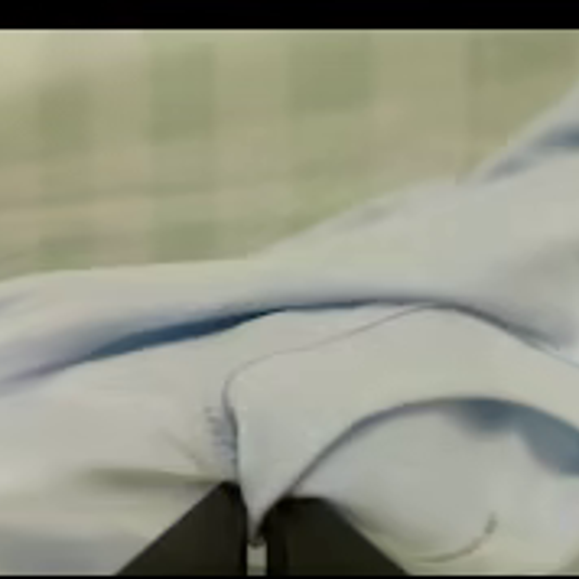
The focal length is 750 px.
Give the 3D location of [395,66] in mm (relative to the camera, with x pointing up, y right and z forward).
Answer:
(93, 44, 324)

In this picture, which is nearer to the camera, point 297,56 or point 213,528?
point 213,528

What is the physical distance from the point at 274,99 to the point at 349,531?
9.41 inches

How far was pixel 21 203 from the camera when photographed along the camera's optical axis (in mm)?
413

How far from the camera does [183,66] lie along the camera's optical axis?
1.210 feet

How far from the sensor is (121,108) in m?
0.39

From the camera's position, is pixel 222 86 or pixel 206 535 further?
pixel 222 86

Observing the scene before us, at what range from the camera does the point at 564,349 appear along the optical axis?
0.874 feet

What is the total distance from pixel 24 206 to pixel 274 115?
159mm

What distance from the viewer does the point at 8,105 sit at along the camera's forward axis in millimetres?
417

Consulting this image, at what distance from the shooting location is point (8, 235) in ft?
1.37

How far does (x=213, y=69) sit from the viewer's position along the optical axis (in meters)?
0.36

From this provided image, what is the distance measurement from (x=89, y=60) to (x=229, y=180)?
111 millimetres

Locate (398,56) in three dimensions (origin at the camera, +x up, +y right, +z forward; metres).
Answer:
(0.097, 0.045, 0.323)

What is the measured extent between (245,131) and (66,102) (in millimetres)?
116

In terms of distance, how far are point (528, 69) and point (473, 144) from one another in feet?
0.11

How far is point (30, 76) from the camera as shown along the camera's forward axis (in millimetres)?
411

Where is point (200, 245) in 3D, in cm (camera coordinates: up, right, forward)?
(2.1, -4.3, 36.2)

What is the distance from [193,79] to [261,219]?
79mm

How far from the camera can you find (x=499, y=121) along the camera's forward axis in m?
0.30
